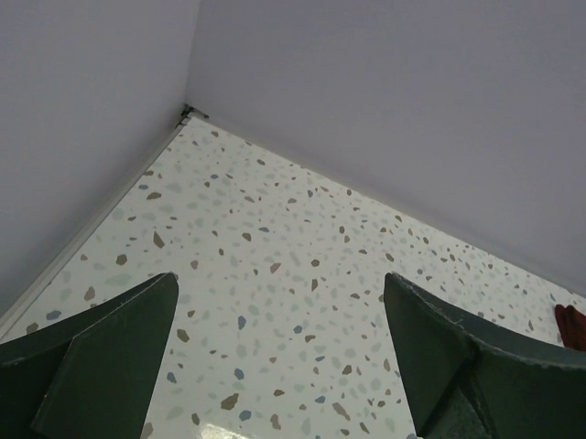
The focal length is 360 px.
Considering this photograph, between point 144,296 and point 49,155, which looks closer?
point 144,296

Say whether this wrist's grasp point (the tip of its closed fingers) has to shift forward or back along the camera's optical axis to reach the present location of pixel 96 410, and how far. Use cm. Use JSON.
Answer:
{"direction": "back", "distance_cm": 6.0}

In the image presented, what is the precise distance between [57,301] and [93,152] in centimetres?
20.6

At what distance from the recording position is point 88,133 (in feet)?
1.522

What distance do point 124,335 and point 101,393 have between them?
0.055 feet

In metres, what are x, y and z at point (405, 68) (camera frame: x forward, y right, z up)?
(0.633, 0.190, 0.276)

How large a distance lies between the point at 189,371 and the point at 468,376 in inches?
17.66

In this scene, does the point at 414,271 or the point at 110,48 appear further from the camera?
the point at 414,271

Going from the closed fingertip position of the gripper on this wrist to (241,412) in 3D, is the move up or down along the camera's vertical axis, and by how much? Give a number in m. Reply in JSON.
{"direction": "down", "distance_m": 0.218}

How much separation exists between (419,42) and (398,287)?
59.6cm

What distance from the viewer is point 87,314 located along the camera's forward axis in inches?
3.89

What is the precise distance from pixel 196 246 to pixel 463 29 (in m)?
0.556

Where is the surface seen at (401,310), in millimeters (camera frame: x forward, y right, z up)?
(125, 36, -31)

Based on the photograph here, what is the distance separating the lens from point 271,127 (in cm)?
78.6

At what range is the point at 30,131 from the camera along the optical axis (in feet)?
1.185

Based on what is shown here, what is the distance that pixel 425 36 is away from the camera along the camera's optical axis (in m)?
0.589

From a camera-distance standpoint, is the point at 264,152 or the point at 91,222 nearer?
the point at 91,222

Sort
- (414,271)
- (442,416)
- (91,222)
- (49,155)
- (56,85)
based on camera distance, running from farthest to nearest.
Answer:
(414,271) → (91,222) → (49,155) → (56,85) → (442,416)

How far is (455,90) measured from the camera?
64.0cm

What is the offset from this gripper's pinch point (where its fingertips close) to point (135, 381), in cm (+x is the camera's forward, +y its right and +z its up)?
(-3.9, -4.2, -2.5)

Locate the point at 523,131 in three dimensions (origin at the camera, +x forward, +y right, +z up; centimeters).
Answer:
(66.4, 42.2, 17.2)

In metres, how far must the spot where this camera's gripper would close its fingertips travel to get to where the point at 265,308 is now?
0.422

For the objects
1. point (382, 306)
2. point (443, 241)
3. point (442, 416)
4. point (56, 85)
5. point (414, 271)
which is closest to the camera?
point (442, 416)

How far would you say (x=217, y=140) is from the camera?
2.464 feet

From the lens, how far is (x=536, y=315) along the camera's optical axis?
0.785m

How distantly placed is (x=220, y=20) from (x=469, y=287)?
2.392 feet

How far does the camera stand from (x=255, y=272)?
58.8 cm
